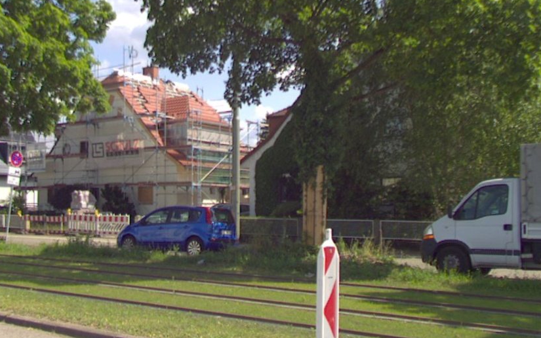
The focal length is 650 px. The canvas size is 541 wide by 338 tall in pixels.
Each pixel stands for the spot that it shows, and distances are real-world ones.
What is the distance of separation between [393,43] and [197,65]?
585cm

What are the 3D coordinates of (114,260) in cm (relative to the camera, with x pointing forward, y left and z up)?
(1787, 438, -250)

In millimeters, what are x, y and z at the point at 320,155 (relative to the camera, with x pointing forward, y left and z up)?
(16761, -1191, 326)

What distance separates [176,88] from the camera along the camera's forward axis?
46.6 m

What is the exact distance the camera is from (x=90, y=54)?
27.7m

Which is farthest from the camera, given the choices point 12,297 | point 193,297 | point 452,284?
point 452,284

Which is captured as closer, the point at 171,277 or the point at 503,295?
the point at 503,295

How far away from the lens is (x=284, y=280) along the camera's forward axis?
13667mm

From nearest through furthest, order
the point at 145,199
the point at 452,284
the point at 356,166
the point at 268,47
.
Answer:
the point at 452,284 < the point at 268,47 < the point at 356,166 < the point at 145,199

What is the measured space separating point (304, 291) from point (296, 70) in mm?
10666

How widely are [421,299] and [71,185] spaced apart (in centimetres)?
3410

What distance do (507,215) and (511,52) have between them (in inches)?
129

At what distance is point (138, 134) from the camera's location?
3865cm

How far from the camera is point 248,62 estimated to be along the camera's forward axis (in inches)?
843

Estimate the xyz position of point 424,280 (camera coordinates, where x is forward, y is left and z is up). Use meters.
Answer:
(13.41, -2.93, -2.13)

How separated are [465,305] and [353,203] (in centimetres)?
1597

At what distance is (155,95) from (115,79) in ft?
9.91

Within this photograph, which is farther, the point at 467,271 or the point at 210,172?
the point at 210,172

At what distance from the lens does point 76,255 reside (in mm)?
18795

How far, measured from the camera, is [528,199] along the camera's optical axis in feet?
46.7

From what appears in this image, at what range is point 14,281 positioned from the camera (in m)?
12.7

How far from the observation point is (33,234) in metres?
34.0

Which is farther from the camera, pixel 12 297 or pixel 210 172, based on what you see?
pixel 210 172
